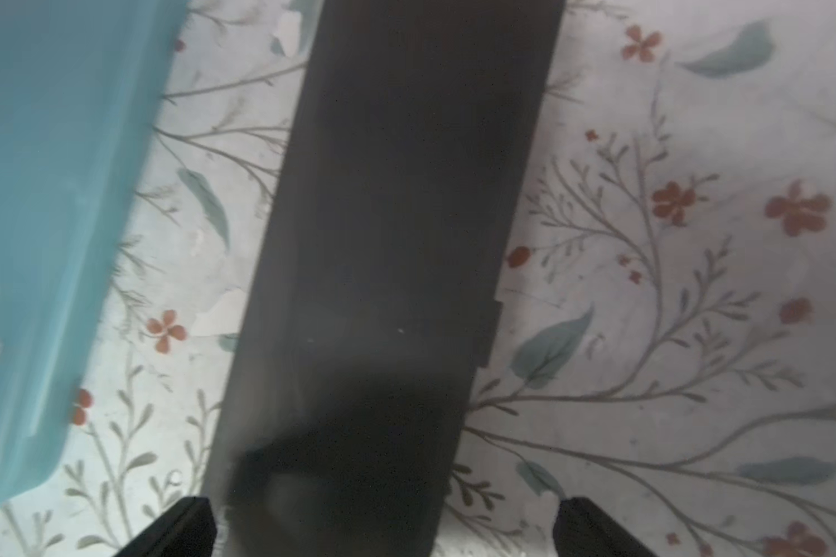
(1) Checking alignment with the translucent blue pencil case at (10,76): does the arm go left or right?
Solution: From the hand's current position, the translucent blue pencil case at (10,76) is to the left.
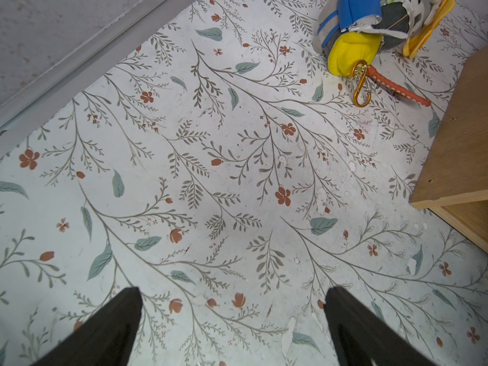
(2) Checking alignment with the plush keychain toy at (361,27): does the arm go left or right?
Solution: From the hand's current position, the plush keychain toy at (361,27) is to the right.
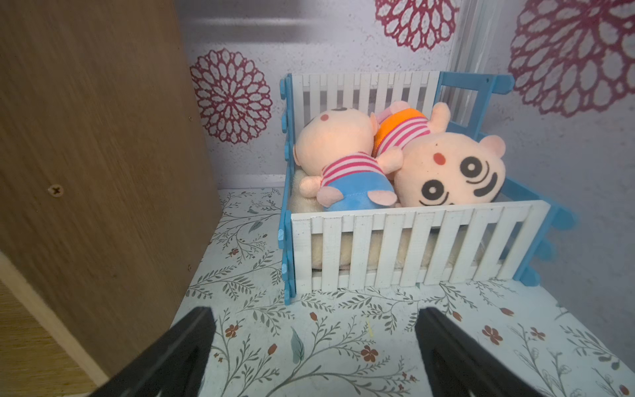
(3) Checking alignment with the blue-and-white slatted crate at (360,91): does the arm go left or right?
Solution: From the hand's current position, the blue-and-white slatted crate at (360,91) is to the right.
